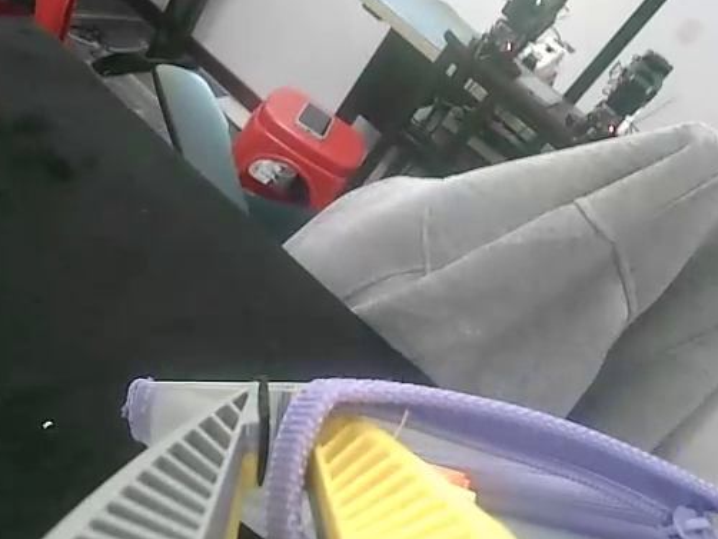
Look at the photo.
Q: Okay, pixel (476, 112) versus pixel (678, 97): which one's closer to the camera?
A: Pixel (476, 112).
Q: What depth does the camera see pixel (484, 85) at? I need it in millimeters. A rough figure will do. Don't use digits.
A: One thousand two hundred thirty-three millimetres.
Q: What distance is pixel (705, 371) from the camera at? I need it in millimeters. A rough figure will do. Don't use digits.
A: Five hundred eighty-four millimetres.
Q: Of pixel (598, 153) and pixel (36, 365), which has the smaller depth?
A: Pixel (36, 365).
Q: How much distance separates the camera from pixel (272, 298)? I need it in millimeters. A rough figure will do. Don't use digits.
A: Four hundred fifty-five millimetres.
